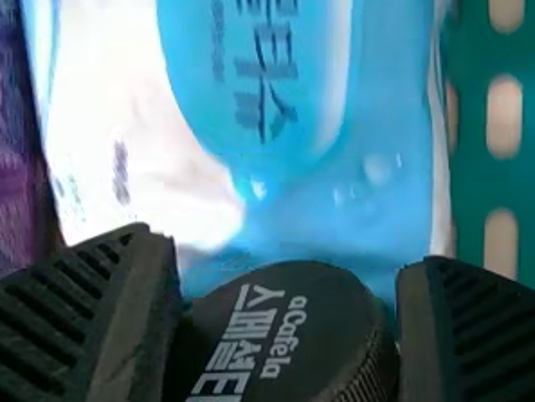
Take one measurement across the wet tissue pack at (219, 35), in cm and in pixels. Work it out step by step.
Real size: about 9.1 cm
Edges: (26, 31), (436, 40)
Apparent size = sqrt((436 - 26)^2 + (40 - 31)^2) = 410 px
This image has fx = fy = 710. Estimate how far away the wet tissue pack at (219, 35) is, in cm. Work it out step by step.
Distance from the camera = focal length * real size / apparent size = 710 * 9.1 / 410 = 15.8 cm
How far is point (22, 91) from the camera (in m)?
0.16
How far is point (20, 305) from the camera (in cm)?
10.3
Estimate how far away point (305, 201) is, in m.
0.16
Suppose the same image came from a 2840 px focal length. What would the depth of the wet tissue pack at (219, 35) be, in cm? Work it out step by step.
Distance from the camera = focal length * real size / apparent size = 2840 * 9.1 / 410 = 63.0 cm
